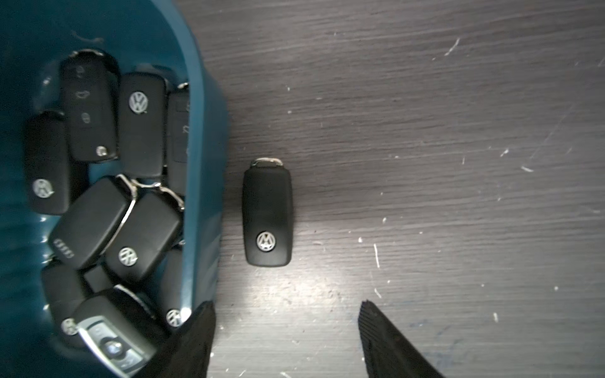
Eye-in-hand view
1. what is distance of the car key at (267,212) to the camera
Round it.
About 14 centimeters.
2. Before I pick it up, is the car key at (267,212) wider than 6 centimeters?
No.
